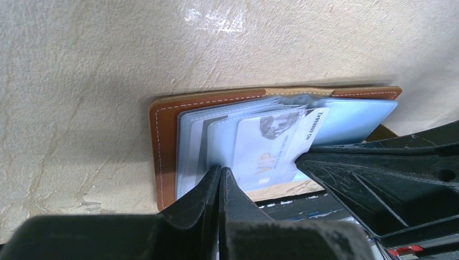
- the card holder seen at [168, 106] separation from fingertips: 0.061 meters
